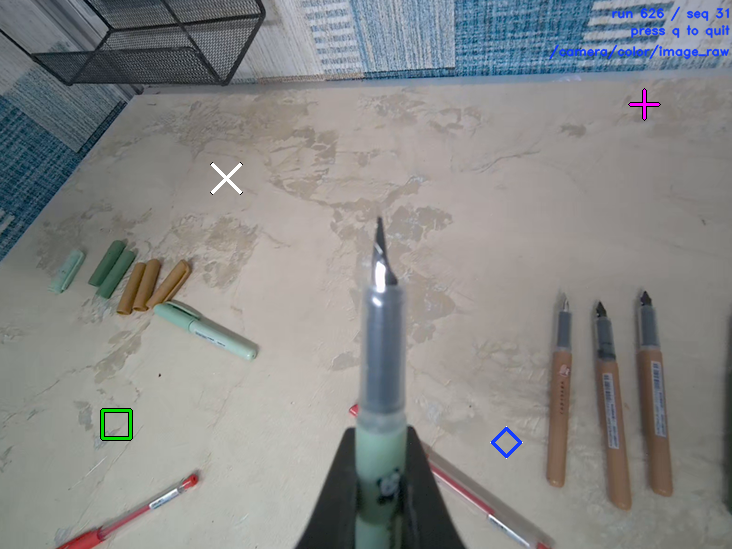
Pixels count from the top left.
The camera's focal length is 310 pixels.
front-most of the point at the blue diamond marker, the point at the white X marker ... The point at the blue diamond marker
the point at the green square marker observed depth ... 31.4 cm
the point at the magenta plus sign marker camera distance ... 29.6 cm
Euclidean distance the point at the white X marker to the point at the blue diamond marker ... 41.8 cm
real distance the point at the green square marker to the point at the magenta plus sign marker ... 58.7 cm
